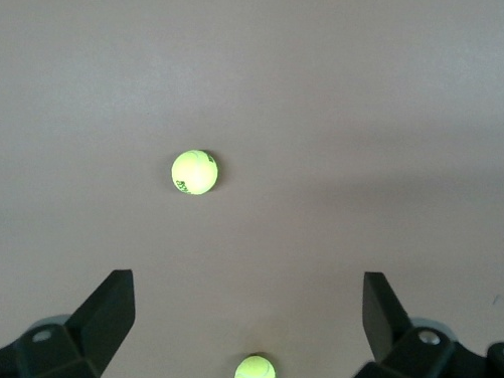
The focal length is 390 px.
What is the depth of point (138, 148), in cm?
62.8
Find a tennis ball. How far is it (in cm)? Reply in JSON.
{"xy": [194, 170], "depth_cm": 57.8}
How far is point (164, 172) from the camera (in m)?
0.632
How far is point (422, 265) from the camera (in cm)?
64.8
